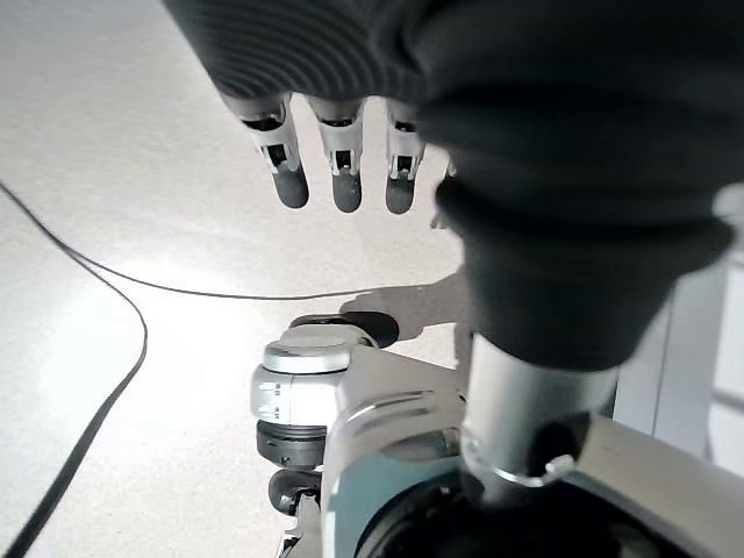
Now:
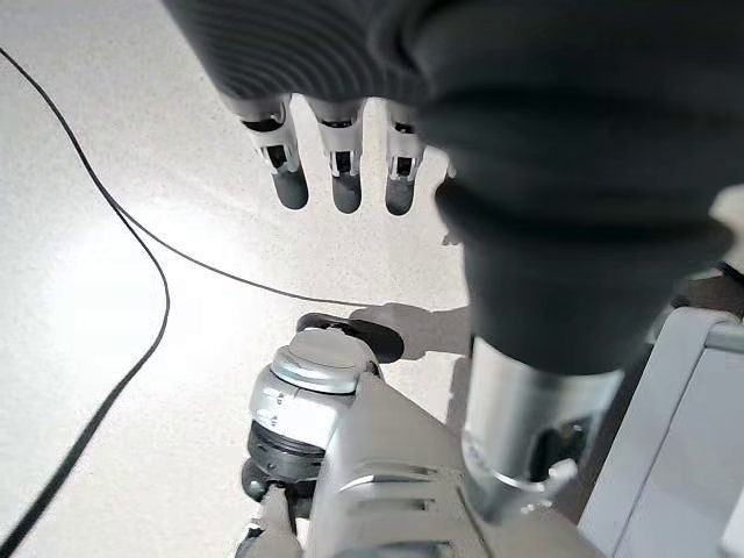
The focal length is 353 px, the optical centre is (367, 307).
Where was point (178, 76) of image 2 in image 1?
[108, 117]
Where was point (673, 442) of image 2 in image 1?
[677, 347]
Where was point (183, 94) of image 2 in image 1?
[117, 134]
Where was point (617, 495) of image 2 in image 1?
[639, 414]
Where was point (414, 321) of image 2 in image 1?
[401, 299]
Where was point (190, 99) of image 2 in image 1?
[125, 137]
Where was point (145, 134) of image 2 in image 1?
[90, 182]
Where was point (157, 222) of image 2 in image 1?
[123, 265]
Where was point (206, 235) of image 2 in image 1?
[175, 266]
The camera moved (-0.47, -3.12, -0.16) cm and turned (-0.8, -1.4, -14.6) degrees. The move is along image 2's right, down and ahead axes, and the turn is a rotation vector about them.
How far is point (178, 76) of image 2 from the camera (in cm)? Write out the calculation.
Same point in image 1: (108, 117)
Lens distortion: small
With the camera's turn undone = (108, 117) rotated by (0.8, 1.4, 14.6) degrees = (175, 56)
Disparity in y = 56 - 76 = -20 px
Pixels from centre = 56 - 307 = -251 px
Depth = (focal length * move down - pixels from centre * move ahead) / disparity = (353 * (-3.12) - (-251) * (-0.16)) / (-20) = (-1101.36 - 40.16) / (-20) = -1141.52 / (-20) = 57.1 cm
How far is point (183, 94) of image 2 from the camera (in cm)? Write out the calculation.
Same point in image 1: (117, 134)
Lens distortion: small
With the camera's turn undone = (117, 134) rotated by (0.8, 1.4, 14.6) degrees = (179, 74)
Disparity in y = 74 - 94 = -20 px
Pixels from centre = 74 - 307 = -233 px
Depth = (focal length * move down - pixels from centre * move ahead) / disparity = (353 * (-3.12) - (-233) * (-0.16)) / (-20) = (-1101.36 - 37.28) / (-20) = -1138.64 / (-20) = 56.9 cm
